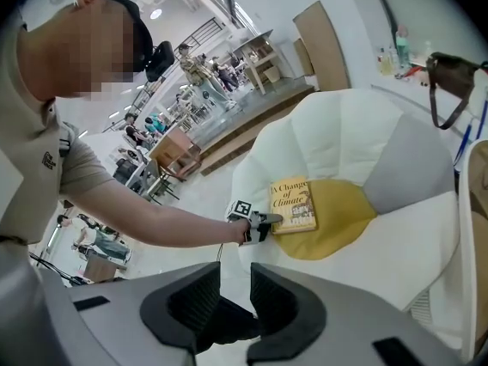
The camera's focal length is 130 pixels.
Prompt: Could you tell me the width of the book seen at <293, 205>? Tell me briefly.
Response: The book seen at <293, 205> is roughly 16.6 centimetres across.

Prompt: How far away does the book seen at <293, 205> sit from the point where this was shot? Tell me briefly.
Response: In this image, the depth of the book seen at <293, 205> is roughly 48.6 centimetres.

